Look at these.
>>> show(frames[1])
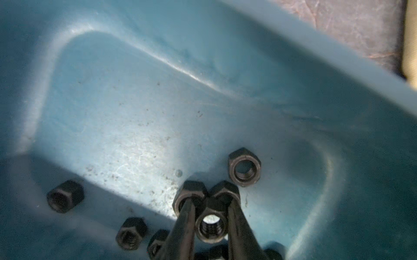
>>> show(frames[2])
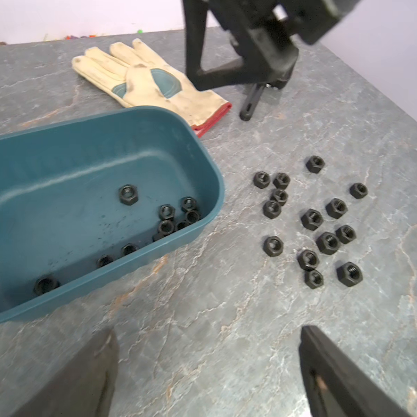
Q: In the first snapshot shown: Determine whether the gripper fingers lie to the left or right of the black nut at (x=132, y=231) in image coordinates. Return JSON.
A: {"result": "right"}
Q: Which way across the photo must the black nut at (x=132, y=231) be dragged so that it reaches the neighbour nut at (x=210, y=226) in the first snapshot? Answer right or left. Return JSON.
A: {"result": "right"}
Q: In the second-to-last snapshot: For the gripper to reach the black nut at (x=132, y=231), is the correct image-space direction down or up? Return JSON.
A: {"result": "down"}
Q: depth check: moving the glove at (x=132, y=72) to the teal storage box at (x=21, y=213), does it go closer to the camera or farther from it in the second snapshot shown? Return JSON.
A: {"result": "closer"}
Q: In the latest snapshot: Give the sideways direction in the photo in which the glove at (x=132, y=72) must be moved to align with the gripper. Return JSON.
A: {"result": "right"}
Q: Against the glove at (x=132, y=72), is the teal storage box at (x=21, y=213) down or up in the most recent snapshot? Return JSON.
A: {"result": "down"}
